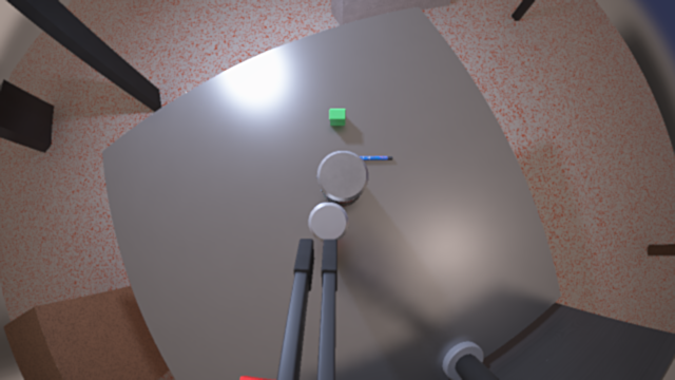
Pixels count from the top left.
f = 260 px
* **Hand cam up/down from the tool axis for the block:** up
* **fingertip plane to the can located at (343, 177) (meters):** 0.228
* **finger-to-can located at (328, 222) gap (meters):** 0.196
